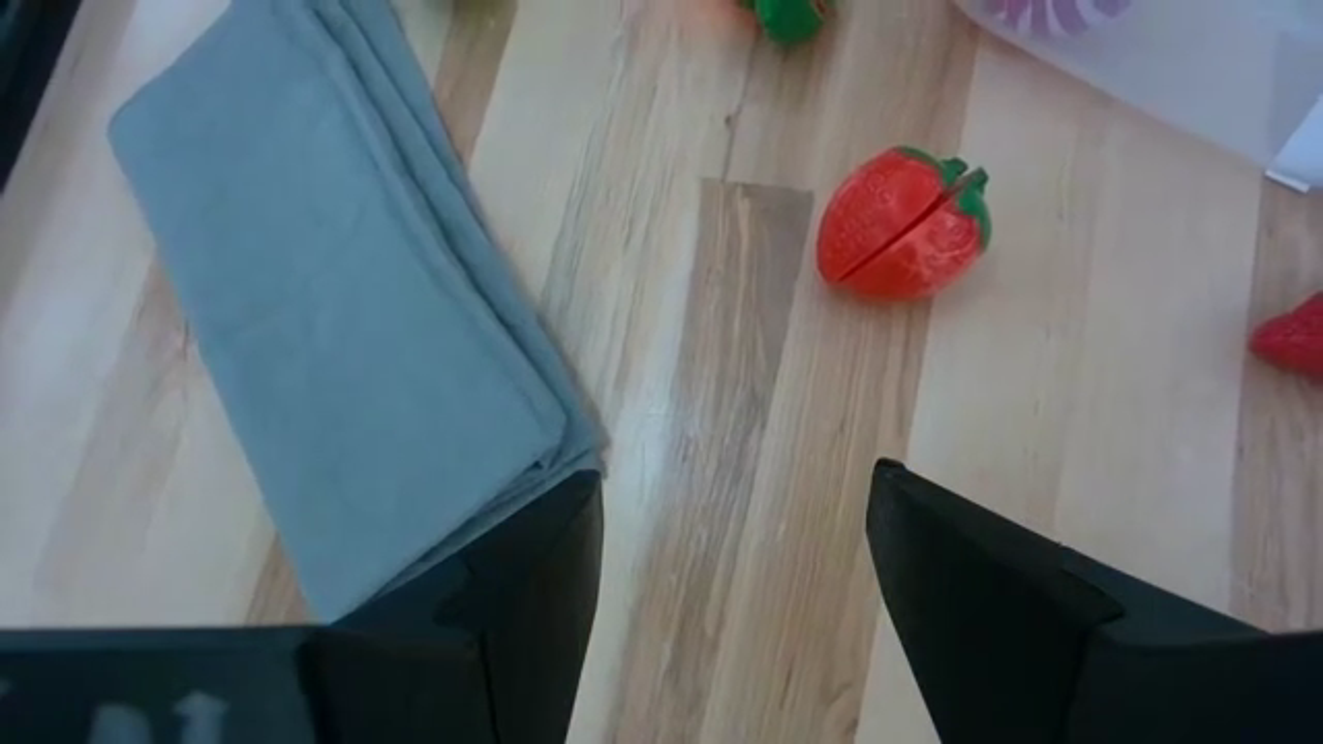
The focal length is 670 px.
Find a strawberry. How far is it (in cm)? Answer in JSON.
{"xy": [906, 220], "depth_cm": 18.1}
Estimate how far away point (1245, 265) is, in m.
0.198
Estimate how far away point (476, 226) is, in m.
0.242
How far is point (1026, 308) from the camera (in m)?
0.208
